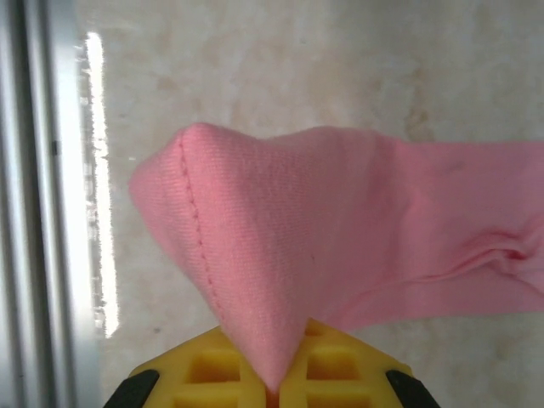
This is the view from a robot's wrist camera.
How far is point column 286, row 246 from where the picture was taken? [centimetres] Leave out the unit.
6.5
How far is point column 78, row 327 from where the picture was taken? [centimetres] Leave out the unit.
26.7
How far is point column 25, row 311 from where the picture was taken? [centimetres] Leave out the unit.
26.3
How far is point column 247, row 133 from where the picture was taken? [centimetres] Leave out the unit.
27.0
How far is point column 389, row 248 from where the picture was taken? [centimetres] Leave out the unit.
27.6
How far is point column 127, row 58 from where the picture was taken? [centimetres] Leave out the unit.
25.6
